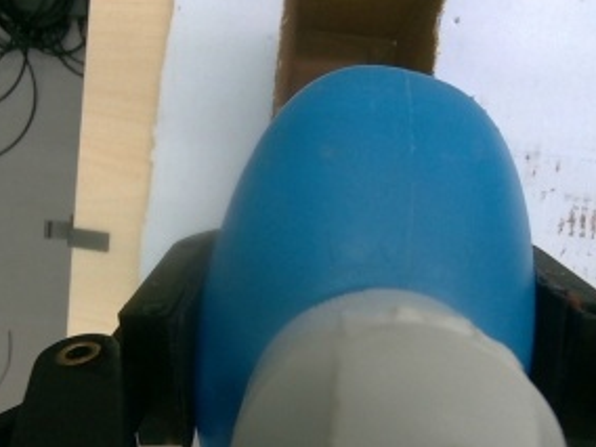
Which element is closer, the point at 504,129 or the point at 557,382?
the point at 557,382

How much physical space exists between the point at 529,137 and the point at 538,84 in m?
0.051

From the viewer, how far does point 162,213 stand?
484mm

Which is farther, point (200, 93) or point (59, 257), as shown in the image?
point (59, 257)

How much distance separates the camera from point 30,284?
124.3 centimetres

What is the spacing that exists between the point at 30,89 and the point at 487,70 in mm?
1169

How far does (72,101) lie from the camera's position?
1188 millimetres

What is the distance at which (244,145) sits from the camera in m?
0.470

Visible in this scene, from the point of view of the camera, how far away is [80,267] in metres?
0.505

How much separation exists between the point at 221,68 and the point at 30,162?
38.56 inches

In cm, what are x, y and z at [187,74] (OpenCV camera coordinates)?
(-11.1, -15.1, 46.6)

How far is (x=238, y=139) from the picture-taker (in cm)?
47.0

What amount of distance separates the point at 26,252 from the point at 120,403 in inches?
54.30

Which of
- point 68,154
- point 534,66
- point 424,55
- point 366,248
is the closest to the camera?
point 366,248

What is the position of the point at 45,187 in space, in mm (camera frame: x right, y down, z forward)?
(-672, -95, 1218)

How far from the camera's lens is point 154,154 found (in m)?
0.477

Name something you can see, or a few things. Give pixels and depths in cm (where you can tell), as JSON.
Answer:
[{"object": "cardboard box", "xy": [359, 30], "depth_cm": 42.8}, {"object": "blue bottle", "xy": [368, 223]}]

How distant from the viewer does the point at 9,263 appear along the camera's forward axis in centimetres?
124.2
